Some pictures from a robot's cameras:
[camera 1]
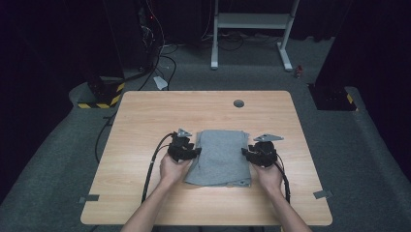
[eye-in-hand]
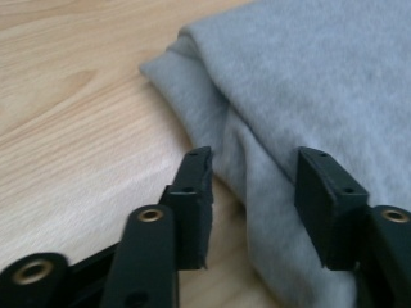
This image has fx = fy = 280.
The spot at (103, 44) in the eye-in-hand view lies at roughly 17.1 centimetres from the camera.
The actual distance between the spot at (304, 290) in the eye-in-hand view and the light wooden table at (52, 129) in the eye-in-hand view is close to 13.4 centimetres.
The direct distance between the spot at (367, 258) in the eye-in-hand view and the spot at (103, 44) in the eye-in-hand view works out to 17.3 centimetres.
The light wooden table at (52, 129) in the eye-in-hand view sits 14.3 centimetres from the camera.
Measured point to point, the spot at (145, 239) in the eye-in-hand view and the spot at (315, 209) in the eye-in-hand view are 4.7 centimetres apart.
